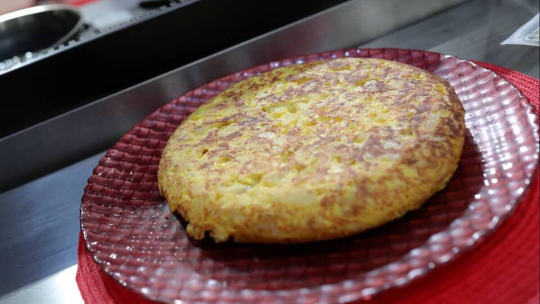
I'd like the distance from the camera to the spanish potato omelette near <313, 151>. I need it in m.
From the viewpoint of this photo, the spanish potato omelette near <313, 151> is 0.609 metres away.
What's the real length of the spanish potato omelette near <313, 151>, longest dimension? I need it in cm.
Measured end to end, the spanish potato omelette near <313, 151> is approximately 21.5 centimetres.
